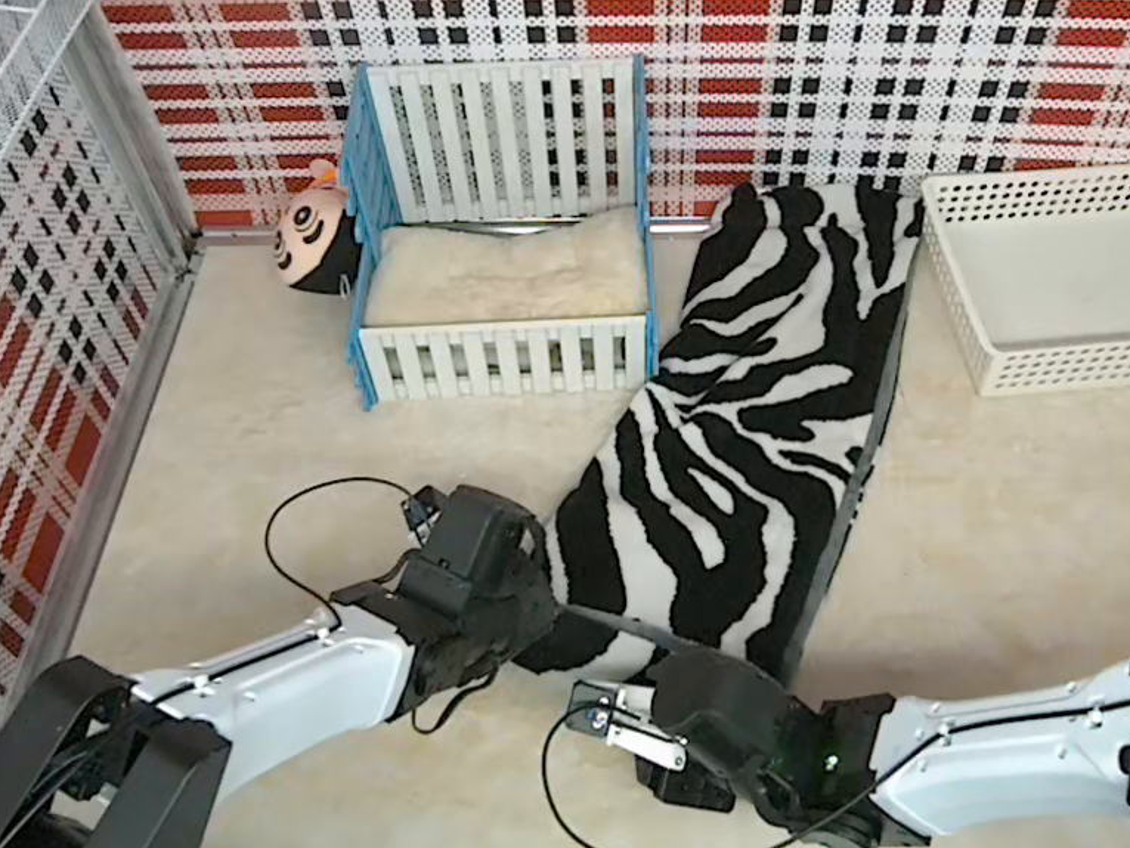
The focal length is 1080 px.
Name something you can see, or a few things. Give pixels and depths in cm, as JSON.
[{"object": "panda plush toy", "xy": [315, 244], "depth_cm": 111.2}]
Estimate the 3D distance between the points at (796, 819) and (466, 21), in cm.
79.6
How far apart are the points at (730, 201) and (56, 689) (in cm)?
91.2
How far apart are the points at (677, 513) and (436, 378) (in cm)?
27.8
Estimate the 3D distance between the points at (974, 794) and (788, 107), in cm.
78.6
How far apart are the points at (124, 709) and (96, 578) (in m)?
0.551
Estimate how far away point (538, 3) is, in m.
1.068
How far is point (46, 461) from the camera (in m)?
1.024
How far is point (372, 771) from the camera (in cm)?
86.1
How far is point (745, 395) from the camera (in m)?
1.067
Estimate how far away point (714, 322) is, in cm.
113.4
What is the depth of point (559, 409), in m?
1.087
